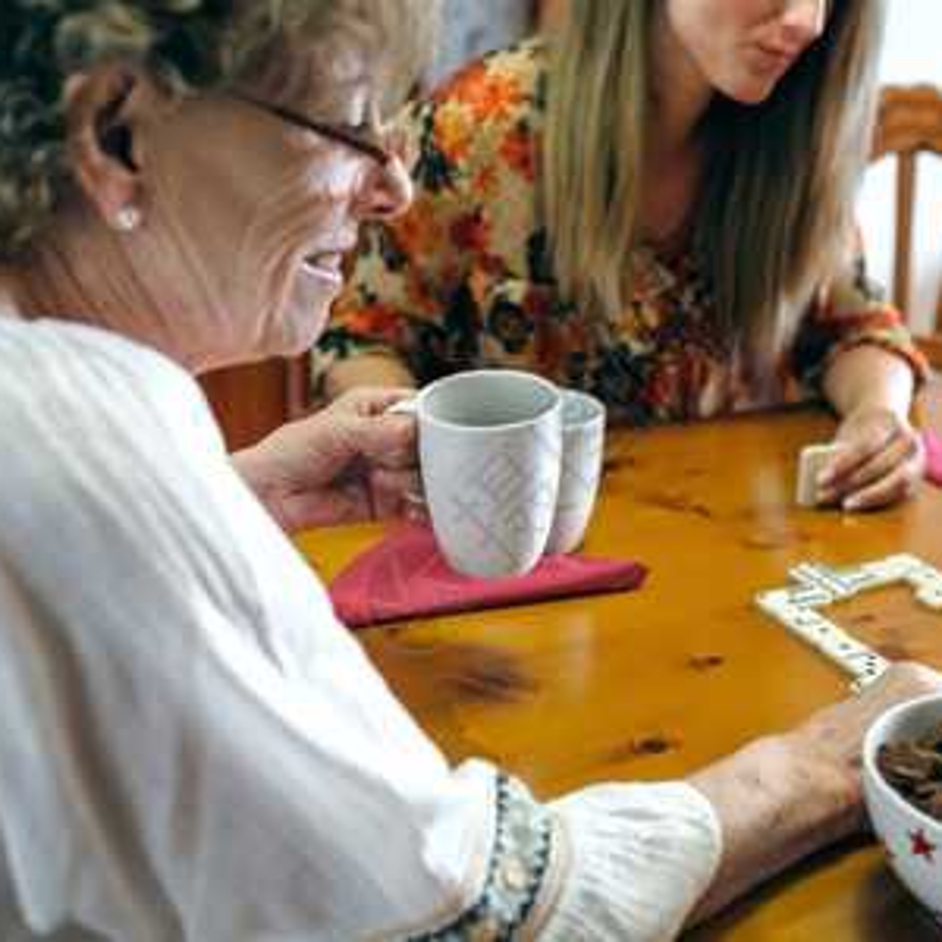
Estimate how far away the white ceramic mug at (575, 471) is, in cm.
112.9
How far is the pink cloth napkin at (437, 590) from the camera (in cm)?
114.2
